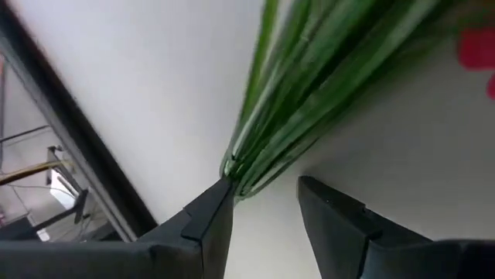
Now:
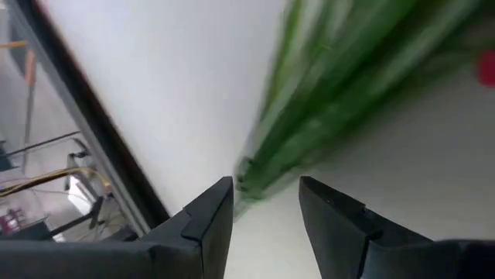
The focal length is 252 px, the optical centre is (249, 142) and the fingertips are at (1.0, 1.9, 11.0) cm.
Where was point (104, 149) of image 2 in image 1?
[78, 145]
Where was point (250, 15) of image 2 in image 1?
out of view
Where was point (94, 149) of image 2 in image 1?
[66, 144]
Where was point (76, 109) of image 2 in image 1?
[46, 102]
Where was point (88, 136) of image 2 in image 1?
[59, 130]
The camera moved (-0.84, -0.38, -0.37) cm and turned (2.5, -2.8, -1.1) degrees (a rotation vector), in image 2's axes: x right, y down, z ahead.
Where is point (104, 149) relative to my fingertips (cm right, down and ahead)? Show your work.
In image 1: (78, 145)
Lens distortion: small
With the camera's turn undone = (78, 145) rotated by (-2.5, 2.8, 1.1) degrees = (95, 153)
Disparity in x = 95 − 104 = -9 px, too small to triangulate
Depth by eye ≈ 19.5 cm
Right of the camera = (x − centre x) × depth ÷ focal length = (104 − 249) × 19.5 ÷ 252 = -11.2 cm
Down from the camera = (y − centre y) × depth ÷ focal length = (149 − 142) × 19.5 ÷ 252 = 0.5 cm
From the fingertips = (right, down, depth) − fingertips = (-11.2, 0.5, 19.5) − (1.0, 1.9, 11.0) = (-12.2, -1.4, 8.5) cm
Would closing now pinch that exact spot? no
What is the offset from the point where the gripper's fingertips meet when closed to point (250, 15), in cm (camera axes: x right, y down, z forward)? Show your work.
In image 1: out of view, so can't triangulate
Depth by eye ≈ 10.1 cm
Right of the camera = (x − centre x) × depth ÷ focal length = (250 − 249) × 10.1 ÷ 252 = 0.0 cm
Down from the camera = (y − centre y) × depth ÷ focal length = (15 − 142) × 10.1 ÷ 252 = -5.1 cm
From the fingertips = (right, down, depth) − fingertips = (0.0, -5.1, 10.1) − (1.0, 1.9, 11.0) = (-1.0, -7.0, -0.9) cm
Would closing now pinch that exact spot? no
